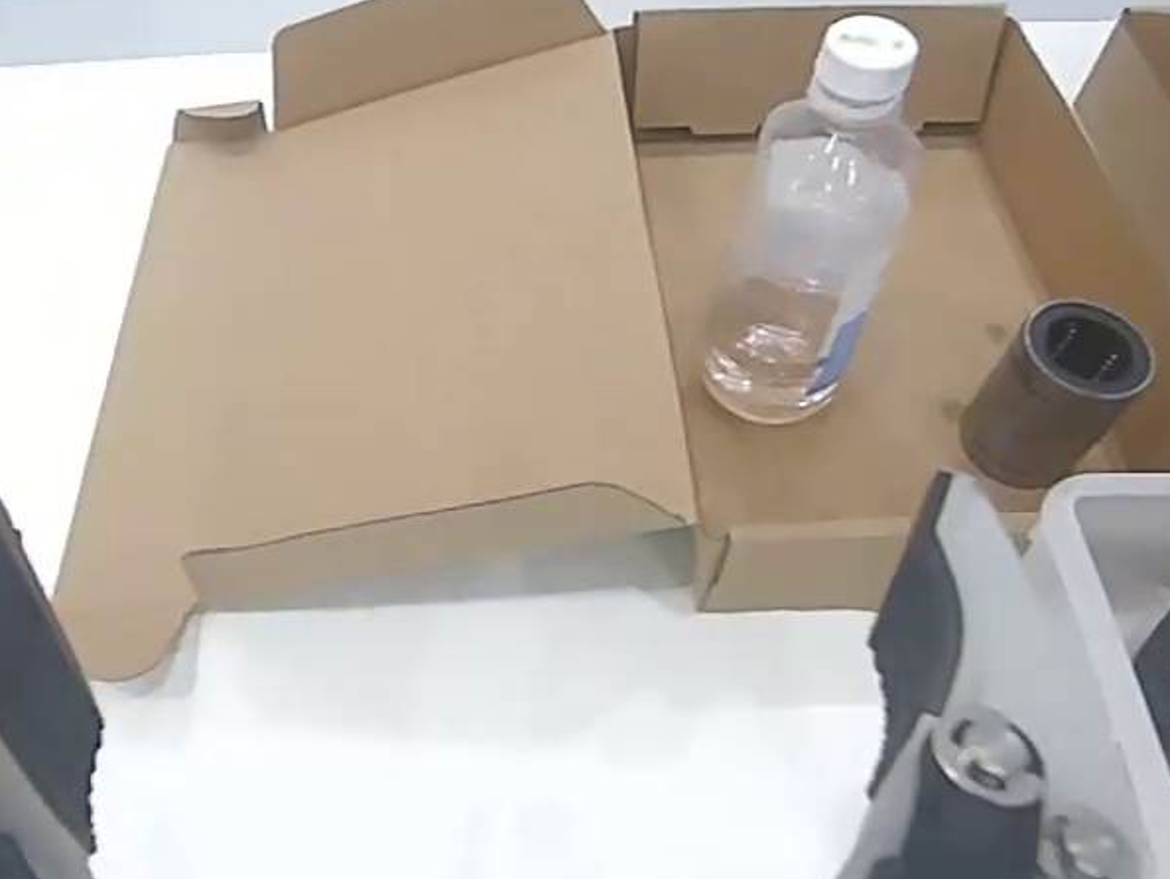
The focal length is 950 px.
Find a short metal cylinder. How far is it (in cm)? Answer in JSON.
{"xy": [1076, 361], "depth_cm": 38.7}
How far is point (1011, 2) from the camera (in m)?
1.96
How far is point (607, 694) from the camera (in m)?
0.37
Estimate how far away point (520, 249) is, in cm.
44.3
